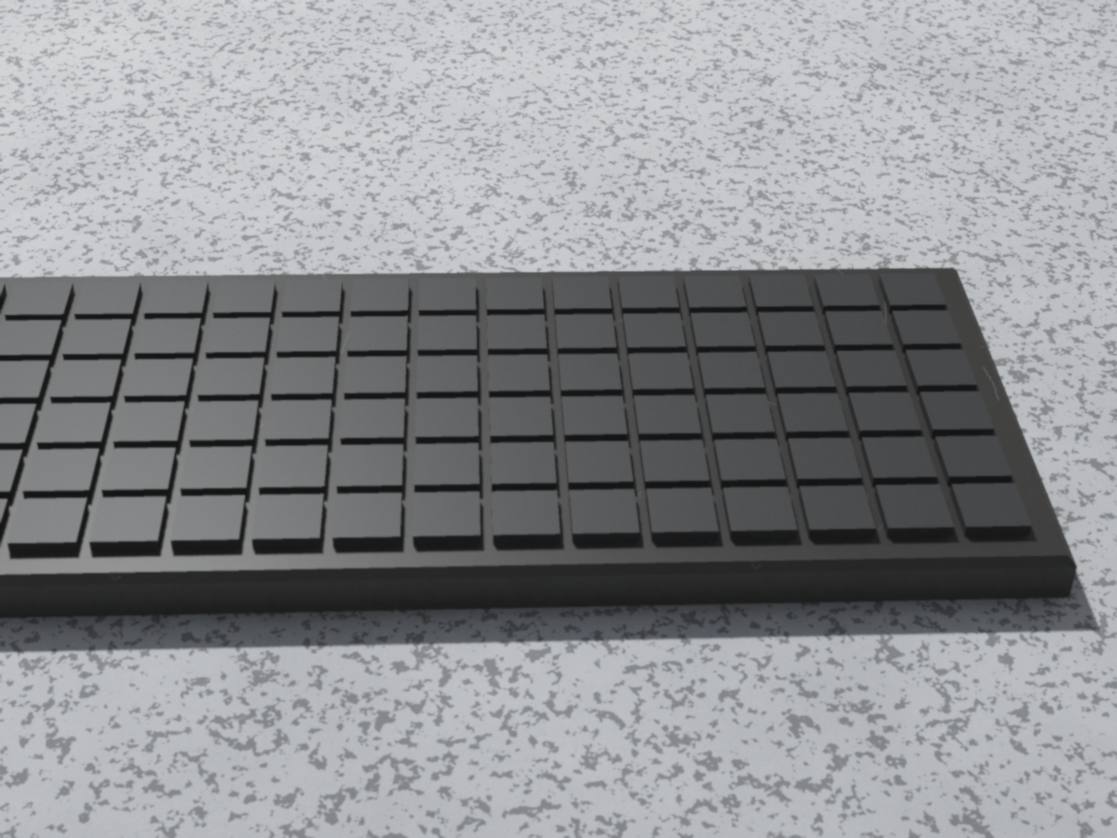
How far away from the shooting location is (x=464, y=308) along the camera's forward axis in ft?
1.648

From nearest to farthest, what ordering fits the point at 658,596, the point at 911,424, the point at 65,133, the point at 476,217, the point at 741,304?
the point at 658,596, the point at 911,424, the point at 741,304, the point at 476,217, the point at 65,133

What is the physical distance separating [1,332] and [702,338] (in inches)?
7.52

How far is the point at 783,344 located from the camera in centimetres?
49.2

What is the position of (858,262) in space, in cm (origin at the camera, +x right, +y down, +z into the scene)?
(9.3, -4.9, 55.7)

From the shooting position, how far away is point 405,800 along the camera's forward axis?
0.385 m

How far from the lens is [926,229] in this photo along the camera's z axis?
57.3cm

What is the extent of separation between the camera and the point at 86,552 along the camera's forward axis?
0.424 meters

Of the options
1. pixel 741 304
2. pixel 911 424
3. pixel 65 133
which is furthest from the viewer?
pixel 65 133

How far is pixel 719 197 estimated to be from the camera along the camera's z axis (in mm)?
586

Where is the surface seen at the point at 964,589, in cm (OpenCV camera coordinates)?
(9.8, 4.1, 43.2)

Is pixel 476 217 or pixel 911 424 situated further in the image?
pixel 476 217

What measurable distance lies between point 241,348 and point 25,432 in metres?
0.062

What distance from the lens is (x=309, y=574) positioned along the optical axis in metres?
0.421

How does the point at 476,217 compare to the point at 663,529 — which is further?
the point at 476,217

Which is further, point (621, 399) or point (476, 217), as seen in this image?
point (476, 217)

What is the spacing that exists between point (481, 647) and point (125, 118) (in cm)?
28.6

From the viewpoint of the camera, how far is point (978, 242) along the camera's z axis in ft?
1.860

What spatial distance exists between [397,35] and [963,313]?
0.266 m

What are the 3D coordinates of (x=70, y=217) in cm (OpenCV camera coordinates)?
(-15.5, -6.4, 56.9)

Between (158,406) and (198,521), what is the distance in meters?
0.048

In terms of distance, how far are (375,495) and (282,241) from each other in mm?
149

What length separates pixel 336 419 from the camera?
466 millimetres
